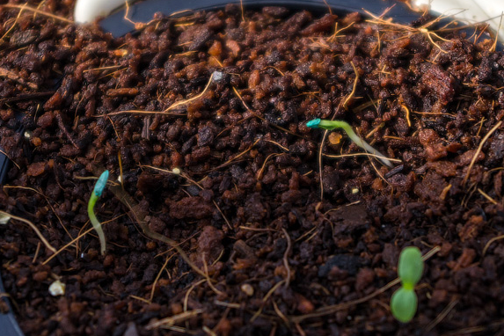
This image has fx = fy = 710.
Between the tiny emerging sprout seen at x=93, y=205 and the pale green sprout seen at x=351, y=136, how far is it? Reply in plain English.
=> 38 millimeters
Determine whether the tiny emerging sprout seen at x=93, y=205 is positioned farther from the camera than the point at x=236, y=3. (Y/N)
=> N.
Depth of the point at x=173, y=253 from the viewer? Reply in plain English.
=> About 103 millimeters from the camera.
